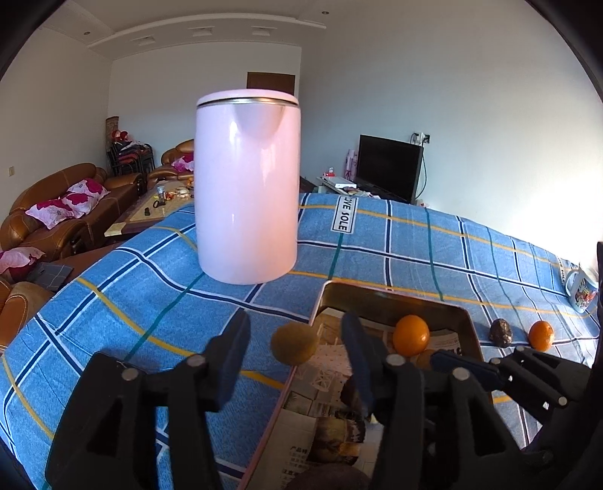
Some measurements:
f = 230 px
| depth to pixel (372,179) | 1864mm |
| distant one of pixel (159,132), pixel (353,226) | Pixel (159,132) |
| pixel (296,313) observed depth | 232mm |
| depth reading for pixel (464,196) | 1181mm |
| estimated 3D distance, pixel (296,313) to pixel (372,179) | 1916mm |
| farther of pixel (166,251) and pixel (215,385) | Pixel (166,251) |
